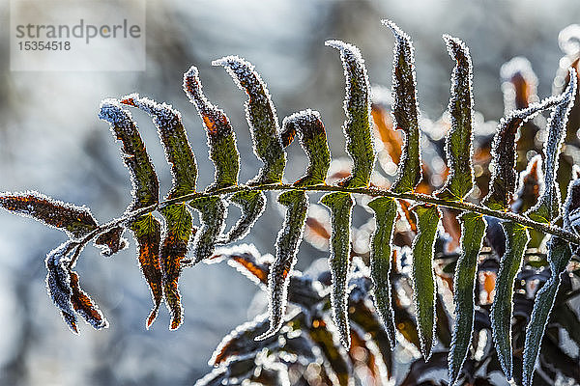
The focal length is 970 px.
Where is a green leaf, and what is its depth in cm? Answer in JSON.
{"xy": [406, 111], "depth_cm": 28.7}
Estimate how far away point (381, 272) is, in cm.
28.7
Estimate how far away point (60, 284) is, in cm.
26.3
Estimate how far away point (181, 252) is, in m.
0.279
